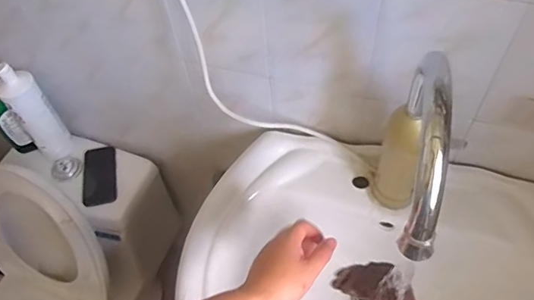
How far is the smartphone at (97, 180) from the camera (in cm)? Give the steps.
Edges: (97, 148), (99, 205)
Real size across the view ≈ 12.8 cm
Size in pixels = √((99 − 97)² + (205 − 148)²) = 57 px
Focal length ≈ 450 px
Distance from the camera = focal length × real size / size in pixels = 450 × 12.8 / 57 = 101.1 cm
